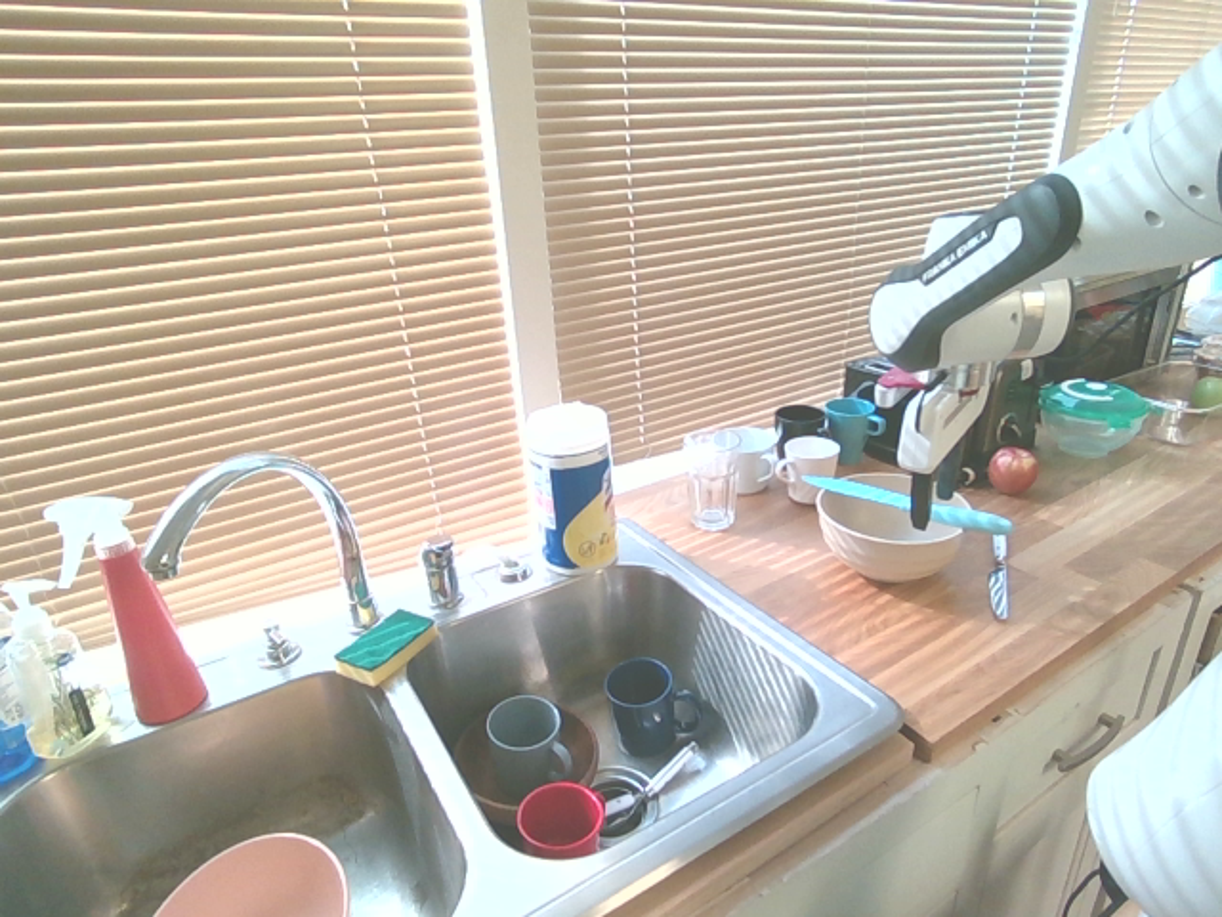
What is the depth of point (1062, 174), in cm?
51.3
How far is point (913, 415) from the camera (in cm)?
77.2
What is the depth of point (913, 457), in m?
0.79
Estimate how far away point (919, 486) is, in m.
0.85
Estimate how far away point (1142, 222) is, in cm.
47.6
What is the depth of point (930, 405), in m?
0.78
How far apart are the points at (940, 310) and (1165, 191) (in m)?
0.18
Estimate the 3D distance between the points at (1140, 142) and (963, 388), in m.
0.36
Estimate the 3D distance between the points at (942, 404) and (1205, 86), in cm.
39.3
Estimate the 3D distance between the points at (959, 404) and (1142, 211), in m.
0.38
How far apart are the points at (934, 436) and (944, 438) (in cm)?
3.9
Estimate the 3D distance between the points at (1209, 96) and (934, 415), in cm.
39.0
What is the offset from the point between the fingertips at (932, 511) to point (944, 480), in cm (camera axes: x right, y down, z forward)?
2.2, -3.6, 1.8
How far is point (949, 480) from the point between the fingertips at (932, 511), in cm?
4.7
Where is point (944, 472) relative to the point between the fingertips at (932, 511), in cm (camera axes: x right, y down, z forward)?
2.0, -4.6, 1.4
